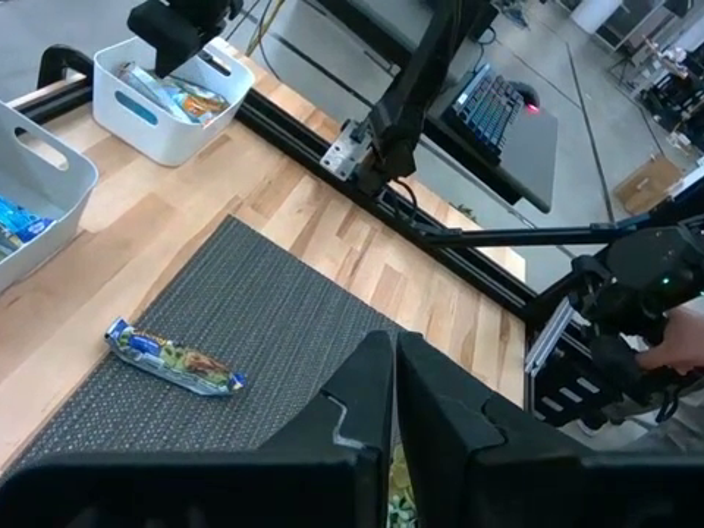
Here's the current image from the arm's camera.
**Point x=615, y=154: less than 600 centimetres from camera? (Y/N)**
Y

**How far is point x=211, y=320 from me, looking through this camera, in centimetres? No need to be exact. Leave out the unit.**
51

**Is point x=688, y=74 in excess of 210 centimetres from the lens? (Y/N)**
Y

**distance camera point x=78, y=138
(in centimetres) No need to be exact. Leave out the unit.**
56

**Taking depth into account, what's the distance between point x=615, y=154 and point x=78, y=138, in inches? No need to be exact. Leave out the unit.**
190

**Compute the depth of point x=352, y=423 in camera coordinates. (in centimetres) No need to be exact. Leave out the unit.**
6

